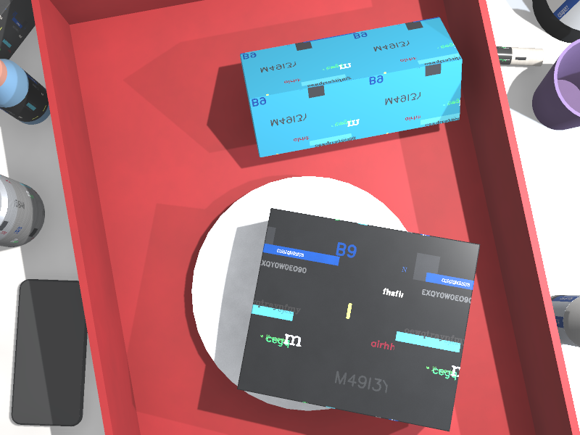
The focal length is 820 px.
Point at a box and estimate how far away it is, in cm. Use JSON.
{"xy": [359, 318], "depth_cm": 72.7}
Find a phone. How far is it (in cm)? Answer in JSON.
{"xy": [49, 354], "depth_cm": 81.9}
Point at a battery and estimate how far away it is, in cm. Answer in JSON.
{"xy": [520, 56], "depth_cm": 84.1}
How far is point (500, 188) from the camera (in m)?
0.78
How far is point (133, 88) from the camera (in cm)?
84.9
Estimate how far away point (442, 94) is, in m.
0.78
